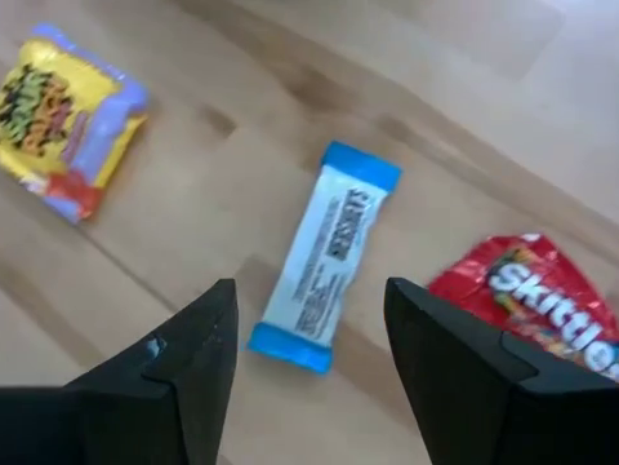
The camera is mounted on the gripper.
What's the camera depth reading for the blue-and-white bar at <324, 260>? I need it in inches.
6.7in.
what depth is pixel <231, 116> at
I need it in inches.
7.9in.
Say how far the blue-and-white bar at <324, 260> is from pixel <593, 280>. I need it in inches.
4.4in.
depth of pixel <593, 280>
I need it in inches.
7.0in.
What's the z-distance of pixel <8, 249> from the camera? I need it in inches.
7.6in.
